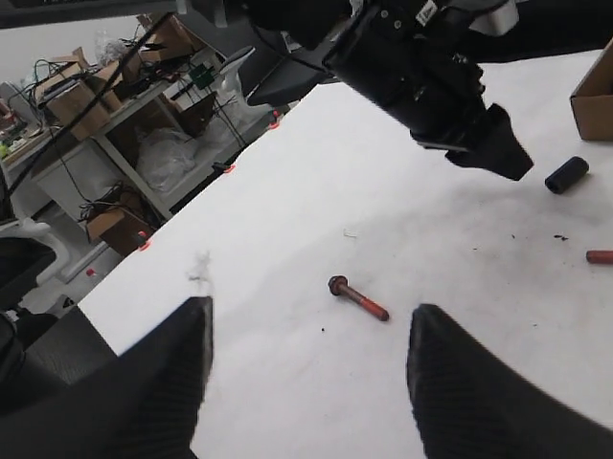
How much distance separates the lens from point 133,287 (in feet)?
2.328

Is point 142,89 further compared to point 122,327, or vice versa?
point 142,89

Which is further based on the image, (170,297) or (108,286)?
(108,286)

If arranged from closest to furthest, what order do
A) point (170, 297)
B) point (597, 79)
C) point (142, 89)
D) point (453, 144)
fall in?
point (453, 144), point (597, 79), point (170, 297), point (142, 89)

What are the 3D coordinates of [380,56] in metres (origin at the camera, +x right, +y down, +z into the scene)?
(0.049, -0.108, 0.336)

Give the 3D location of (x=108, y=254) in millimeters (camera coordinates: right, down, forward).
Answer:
(-1219, 272, 2895)

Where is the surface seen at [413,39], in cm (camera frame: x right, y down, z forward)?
(7.2, -12.0, 33.7)

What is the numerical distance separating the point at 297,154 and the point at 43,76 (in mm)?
3153

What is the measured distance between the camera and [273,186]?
2.376ft

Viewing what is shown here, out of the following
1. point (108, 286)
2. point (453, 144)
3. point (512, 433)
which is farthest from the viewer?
point (108, 286)

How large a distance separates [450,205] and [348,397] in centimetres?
21.8

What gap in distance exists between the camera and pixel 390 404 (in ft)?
1.130

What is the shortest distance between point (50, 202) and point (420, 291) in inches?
142.52

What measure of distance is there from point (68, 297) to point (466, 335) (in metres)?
3.010

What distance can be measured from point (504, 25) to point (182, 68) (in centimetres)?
285.5

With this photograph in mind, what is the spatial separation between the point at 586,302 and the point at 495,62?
45.1 centimetres

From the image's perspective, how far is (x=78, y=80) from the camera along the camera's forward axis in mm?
2419

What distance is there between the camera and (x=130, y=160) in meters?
2.967

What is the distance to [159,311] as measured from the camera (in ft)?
2.023

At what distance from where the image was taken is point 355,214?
55.4cm

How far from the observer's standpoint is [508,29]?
0.343 metres

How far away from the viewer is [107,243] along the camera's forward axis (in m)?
2.614

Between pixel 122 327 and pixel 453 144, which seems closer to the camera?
pixel 453 144
